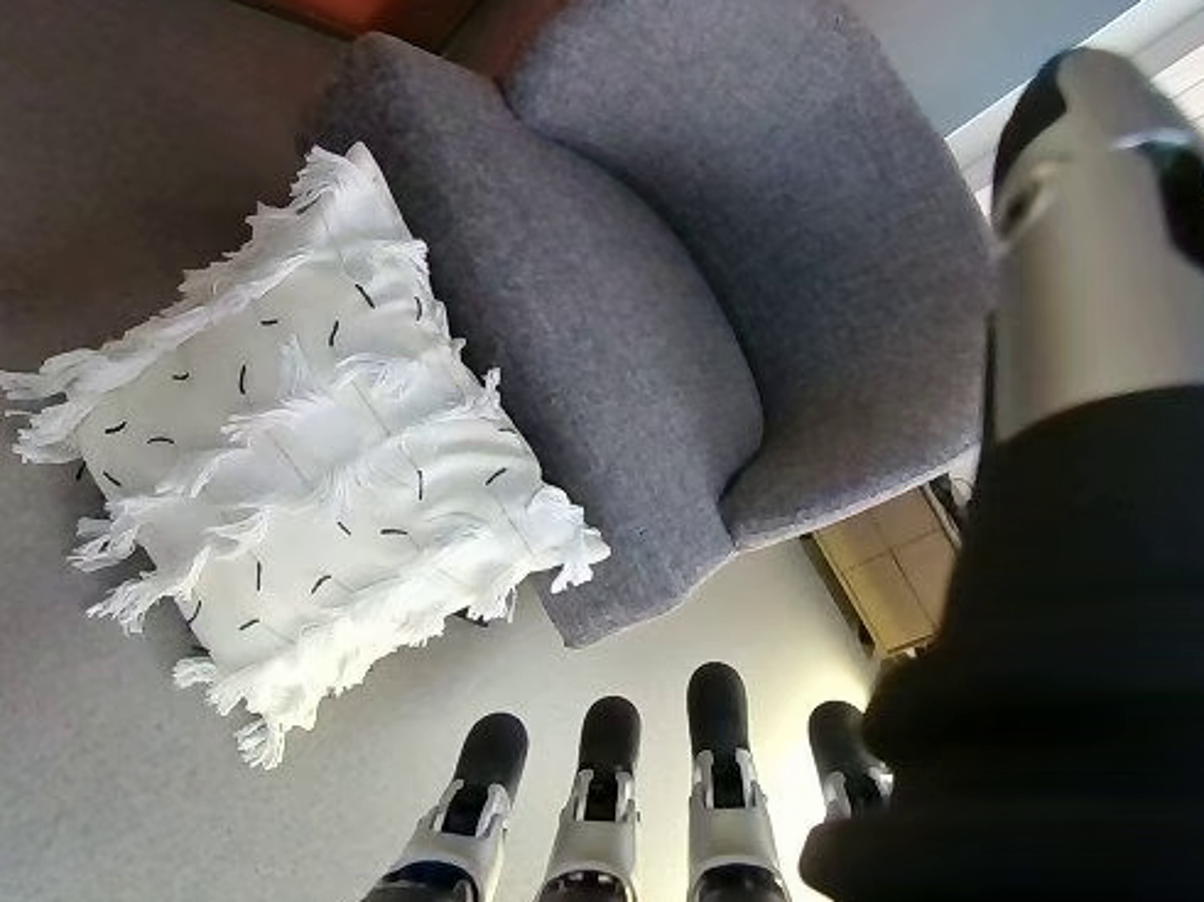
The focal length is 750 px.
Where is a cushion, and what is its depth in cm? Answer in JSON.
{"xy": [295, 498], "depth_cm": 61.4}
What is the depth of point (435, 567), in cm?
64.5
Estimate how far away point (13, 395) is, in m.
0.675
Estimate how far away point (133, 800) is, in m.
0.633
